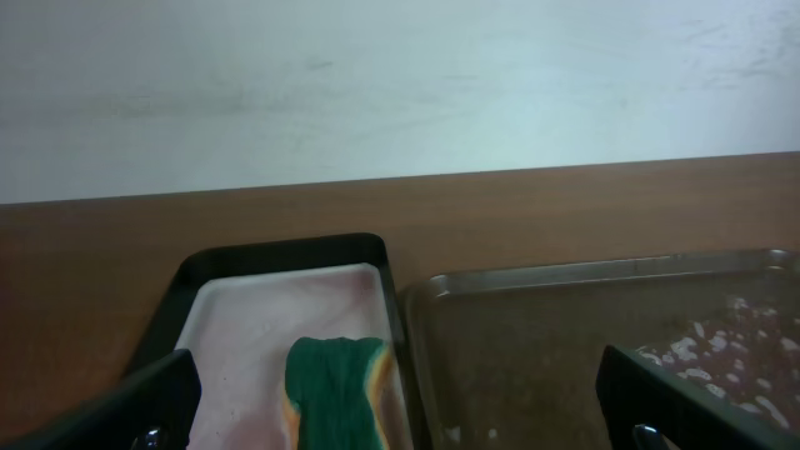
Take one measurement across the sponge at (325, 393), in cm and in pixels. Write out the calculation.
Real size ≈ 6.0 cm
Edges: (284, 393), (380, 393)
Size in the image = 380 − 284 = 96 px
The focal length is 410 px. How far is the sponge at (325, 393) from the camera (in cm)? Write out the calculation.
Distance = focal length × real size ÷ size in the image = 410 × 6.0 ÷ 96 = 25.6 cm
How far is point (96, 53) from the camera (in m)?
0.52
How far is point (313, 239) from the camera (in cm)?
39.5
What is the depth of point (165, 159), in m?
0.59
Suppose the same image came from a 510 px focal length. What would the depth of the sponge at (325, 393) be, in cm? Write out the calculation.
Distance = focal length × real size ÷ size in the image = 510 × 6.0 ÷ 96 = 31.9 cm
